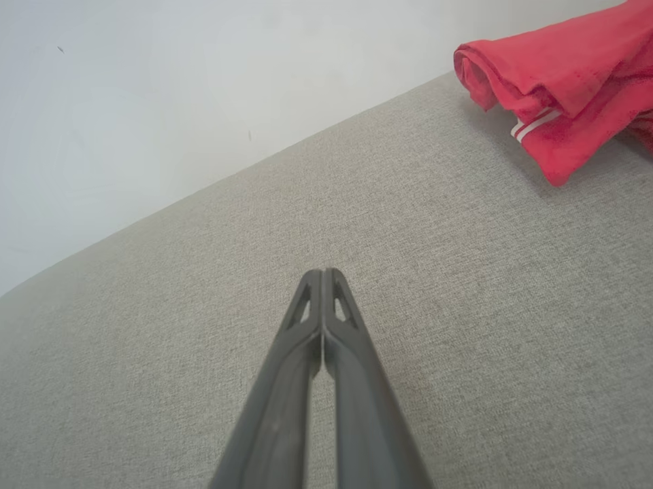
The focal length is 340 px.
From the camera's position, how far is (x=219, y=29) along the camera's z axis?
0.525 meters

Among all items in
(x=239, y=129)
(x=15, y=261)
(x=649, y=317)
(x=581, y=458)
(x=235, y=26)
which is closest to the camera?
(x=581, y=458)

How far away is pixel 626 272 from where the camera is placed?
0.147 meters

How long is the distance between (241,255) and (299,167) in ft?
0.437

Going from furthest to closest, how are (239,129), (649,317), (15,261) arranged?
(15,261) → (239,129) → (649,317)

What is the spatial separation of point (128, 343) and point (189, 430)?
0.353 ft

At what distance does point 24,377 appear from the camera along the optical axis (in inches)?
11.11

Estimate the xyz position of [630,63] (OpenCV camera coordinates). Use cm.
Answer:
(14.5, -8.7, 15.5)

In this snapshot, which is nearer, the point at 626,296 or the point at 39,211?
the point at 626,296

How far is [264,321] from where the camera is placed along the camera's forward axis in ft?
0.693

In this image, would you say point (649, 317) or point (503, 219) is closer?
point (649, 317)

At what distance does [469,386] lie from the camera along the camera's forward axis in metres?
0.141

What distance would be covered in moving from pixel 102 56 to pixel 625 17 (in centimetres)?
64.3

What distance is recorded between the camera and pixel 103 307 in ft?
1.008

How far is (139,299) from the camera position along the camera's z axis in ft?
0.954

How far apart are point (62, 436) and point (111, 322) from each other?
0.092 meters

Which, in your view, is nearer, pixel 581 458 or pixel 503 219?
pixel 581 458

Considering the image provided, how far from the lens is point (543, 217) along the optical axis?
0.603 ft

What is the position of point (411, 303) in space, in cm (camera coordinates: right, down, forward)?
(4.6, 3.2, 17.9)

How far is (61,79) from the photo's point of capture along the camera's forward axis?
1.783 ft

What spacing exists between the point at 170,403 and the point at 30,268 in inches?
29.97

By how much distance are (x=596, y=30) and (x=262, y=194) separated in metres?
0.281

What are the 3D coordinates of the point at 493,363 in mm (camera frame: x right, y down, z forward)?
(75, 53, 143)
